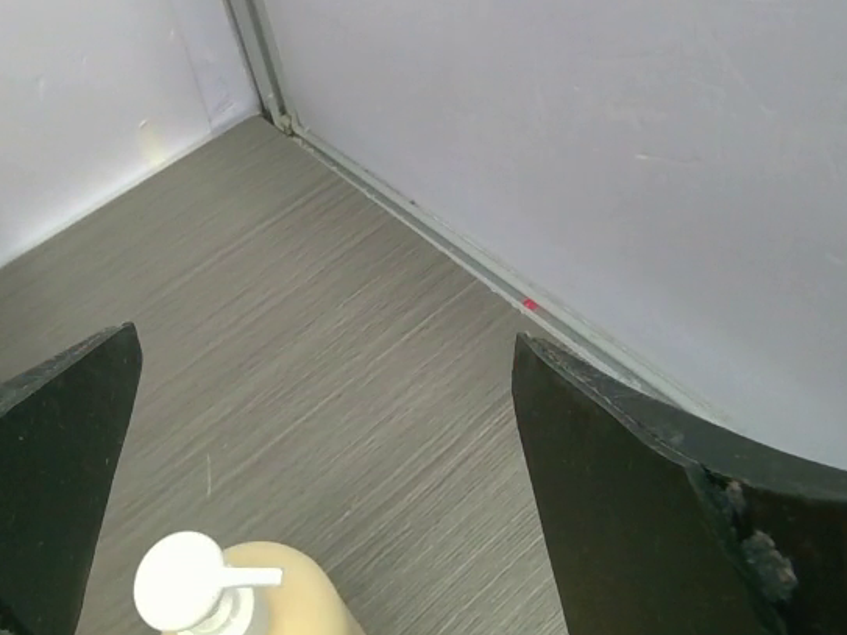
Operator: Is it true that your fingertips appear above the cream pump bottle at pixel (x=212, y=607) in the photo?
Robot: yes
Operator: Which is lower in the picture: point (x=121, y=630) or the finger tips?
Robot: point (x=121, y=630)
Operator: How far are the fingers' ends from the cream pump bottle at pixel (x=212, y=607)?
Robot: 108 millimetres
